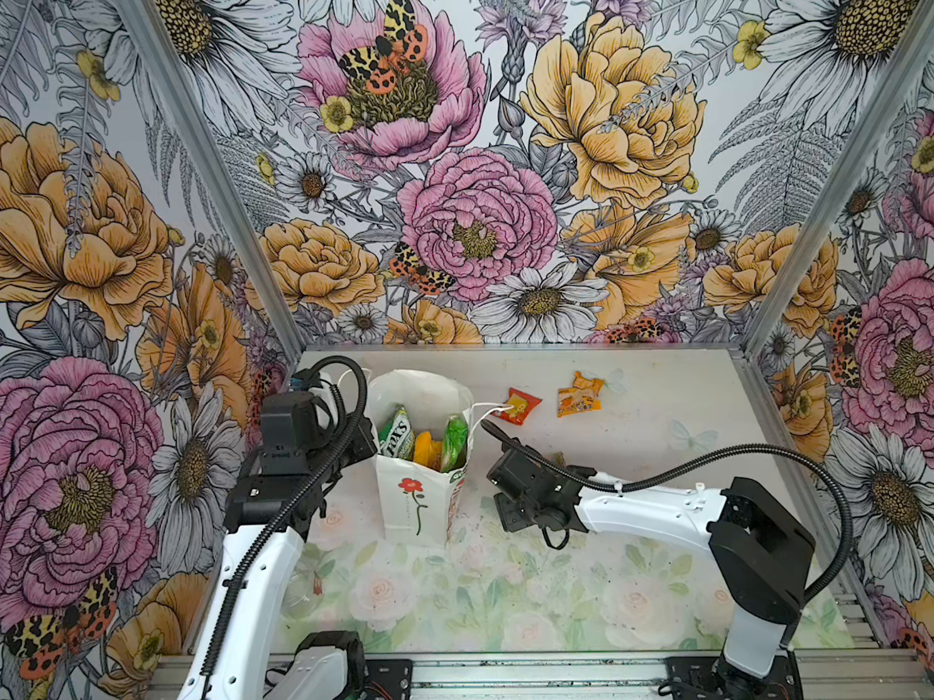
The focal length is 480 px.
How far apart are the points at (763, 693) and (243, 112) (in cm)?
122.3
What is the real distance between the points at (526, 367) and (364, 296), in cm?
43.2
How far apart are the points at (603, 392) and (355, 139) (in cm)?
73.0
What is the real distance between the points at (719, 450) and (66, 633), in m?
0.84
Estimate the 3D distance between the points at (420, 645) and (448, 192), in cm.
83.4
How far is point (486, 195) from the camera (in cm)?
96.3
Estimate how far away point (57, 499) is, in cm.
59.6
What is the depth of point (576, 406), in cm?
108.1
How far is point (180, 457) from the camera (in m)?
0.82
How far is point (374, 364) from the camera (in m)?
1.20
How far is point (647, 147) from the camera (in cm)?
89.7
